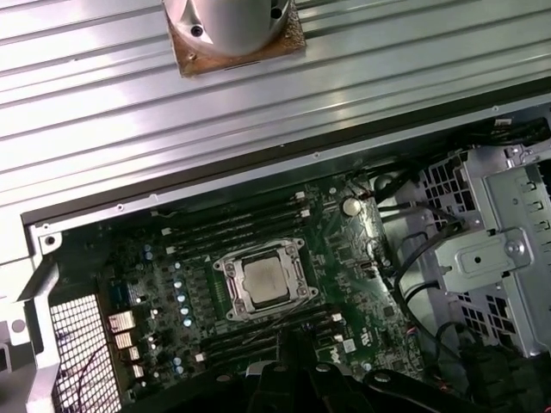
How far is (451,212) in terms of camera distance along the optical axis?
36.1 centimetres

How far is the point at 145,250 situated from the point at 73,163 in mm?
146

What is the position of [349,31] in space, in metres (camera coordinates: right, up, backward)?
(0.096, 0.231, -0.434)

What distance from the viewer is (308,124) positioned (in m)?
0.421

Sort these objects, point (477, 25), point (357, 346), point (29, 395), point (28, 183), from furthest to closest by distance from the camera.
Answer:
point (477, 25)
point (28, 183)
point (357, 346)
point (29, 395)

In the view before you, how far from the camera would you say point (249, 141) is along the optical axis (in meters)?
0.415

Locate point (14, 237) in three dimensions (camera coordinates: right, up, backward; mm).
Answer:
(-172, -17, -223)

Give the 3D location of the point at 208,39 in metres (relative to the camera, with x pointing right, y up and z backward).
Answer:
(-0.075, 0.196, -0.387)

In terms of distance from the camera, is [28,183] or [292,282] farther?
[28,183]

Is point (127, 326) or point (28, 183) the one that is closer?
point (127, 326)

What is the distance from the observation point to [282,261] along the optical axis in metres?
0.373

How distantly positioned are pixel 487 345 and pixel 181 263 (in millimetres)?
325

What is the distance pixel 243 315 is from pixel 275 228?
10.1 cm

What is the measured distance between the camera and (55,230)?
22.6 cm

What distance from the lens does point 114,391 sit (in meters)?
0.318

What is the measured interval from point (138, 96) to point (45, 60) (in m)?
0.123

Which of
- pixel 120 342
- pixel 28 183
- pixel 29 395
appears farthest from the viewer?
pixel 28 183

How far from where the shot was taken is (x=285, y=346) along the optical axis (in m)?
0.135

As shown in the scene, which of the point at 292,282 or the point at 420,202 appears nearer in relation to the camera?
the point at 292,282

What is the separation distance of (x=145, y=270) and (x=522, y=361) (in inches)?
14.87

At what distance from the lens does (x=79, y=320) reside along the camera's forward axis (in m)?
0.290

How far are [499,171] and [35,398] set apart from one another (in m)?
0.387

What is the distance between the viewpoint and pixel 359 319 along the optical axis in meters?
0.377
